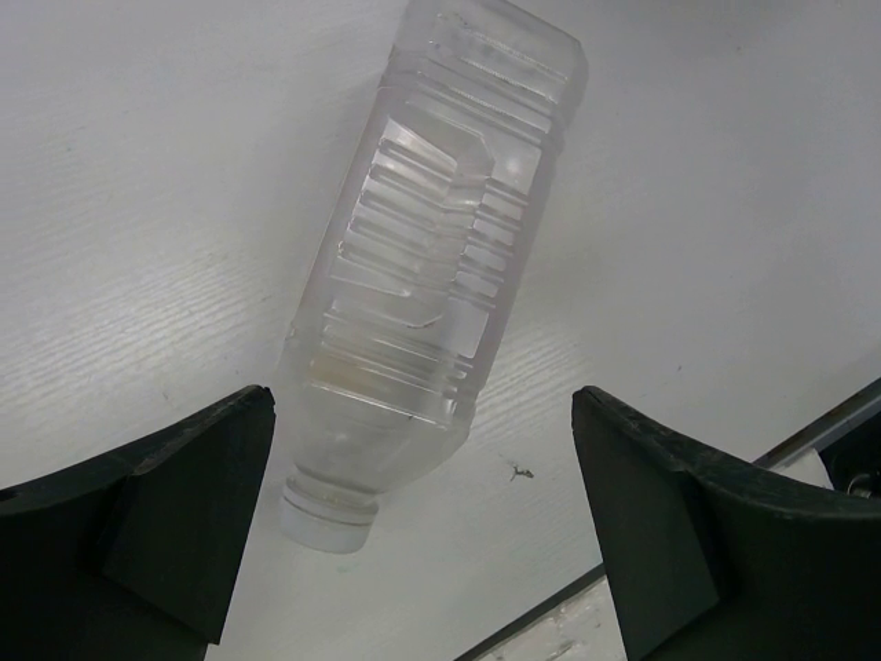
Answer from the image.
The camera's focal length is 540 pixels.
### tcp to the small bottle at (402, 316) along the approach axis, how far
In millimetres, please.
approx. 50mm

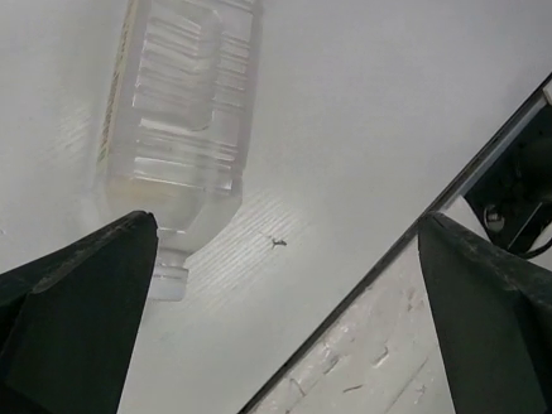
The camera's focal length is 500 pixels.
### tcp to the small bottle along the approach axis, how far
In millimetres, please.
approx. 102mm

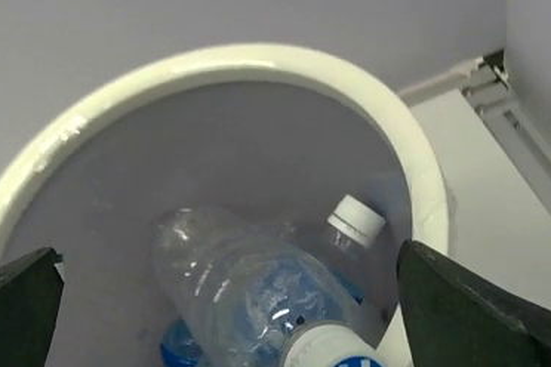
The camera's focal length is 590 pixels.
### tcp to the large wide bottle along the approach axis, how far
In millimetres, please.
approx. 65mm

